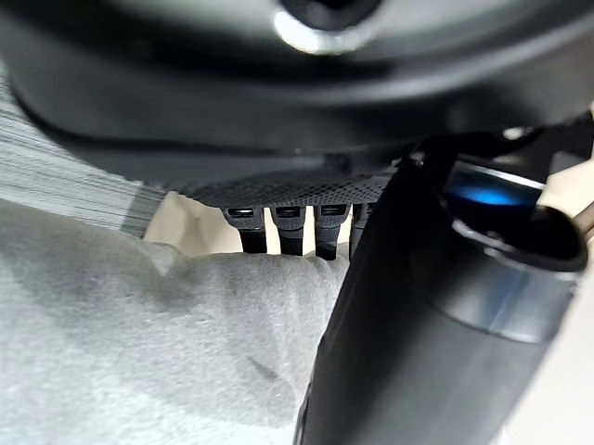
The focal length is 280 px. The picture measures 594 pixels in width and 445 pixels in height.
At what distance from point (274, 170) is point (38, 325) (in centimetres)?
10.0

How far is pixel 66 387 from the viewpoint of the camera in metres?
0.091

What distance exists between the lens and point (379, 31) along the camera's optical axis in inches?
1.93

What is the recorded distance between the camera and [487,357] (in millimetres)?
55

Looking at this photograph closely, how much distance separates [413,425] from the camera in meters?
0.061

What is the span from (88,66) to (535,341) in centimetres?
9.8

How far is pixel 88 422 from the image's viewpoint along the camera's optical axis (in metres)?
0.092

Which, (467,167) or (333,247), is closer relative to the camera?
(467,167)

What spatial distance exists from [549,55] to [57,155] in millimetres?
936

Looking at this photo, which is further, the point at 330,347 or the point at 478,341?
the point at 330,347

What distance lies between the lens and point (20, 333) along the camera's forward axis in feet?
0.299

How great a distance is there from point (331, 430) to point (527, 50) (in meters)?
0.093

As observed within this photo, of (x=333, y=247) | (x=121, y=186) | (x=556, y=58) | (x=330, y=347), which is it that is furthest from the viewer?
(x=121, y=186)

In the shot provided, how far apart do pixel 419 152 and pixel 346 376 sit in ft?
0.186

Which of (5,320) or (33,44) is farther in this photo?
(5,320)

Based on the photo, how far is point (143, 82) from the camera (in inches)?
2.02

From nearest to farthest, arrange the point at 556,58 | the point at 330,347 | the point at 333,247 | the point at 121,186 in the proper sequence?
the point at 556,58 < the point at 330,347 < the point at 333,247 < the point at 121,186

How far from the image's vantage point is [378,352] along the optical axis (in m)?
0.064

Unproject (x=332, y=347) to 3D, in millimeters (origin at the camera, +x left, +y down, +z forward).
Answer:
(-6, 32, 79)

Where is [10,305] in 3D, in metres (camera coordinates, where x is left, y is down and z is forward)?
(0.101, 0.024, 0.093)

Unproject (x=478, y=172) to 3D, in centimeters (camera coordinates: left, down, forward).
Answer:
(-3.3, -1.2, 5.6)

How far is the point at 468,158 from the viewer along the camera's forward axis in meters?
0.056

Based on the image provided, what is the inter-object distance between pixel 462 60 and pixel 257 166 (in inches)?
1.70
